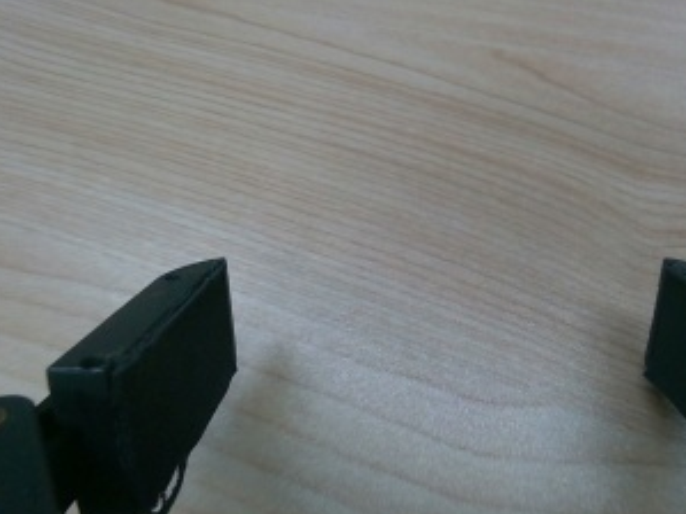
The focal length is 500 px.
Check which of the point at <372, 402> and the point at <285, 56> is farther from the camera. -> The point at <285, 56>
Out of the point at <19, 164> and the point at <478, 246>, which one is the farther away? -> The point at <19, 164>
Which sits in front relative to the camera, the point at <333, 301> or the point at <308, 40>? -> The point at <333, 301>
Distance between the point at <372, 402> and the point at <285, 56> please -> 10.7 cm
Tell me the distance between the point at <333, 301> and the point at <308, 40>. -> 8.8 cm
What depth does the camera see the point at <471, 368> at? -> 10.4 cm
